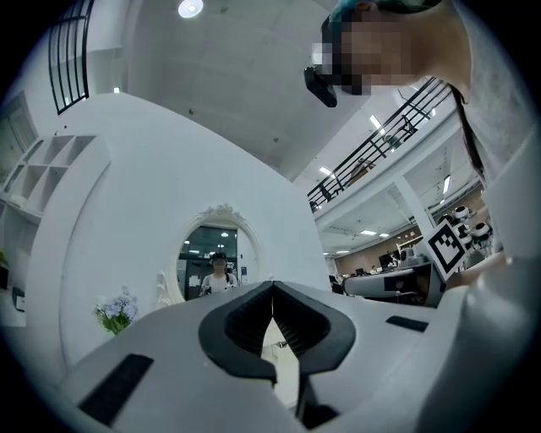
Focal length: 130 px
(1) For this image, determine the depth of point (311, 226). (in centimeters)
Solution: ~120.5 cm.
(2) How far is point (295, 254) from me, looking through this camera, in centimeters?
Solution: ~91.2 cm.
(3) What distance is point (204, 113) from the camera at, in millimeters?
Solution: ~3063 mm.
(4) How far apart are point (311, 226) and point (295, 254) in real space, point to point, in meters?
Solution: ~0.412 m.
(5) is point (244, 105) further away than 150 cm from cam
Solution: Yes.
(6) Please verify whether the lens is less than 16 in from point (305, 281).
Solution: No.
